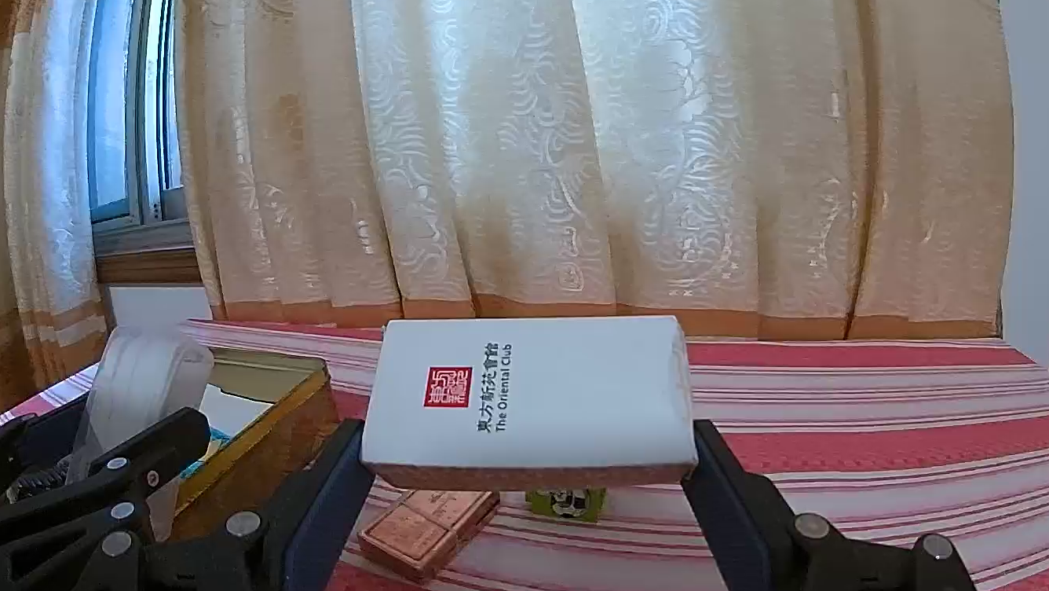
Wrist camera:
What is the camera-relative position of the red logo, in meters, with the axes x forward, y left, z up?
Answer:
(0.113, 0.019, -0.020)
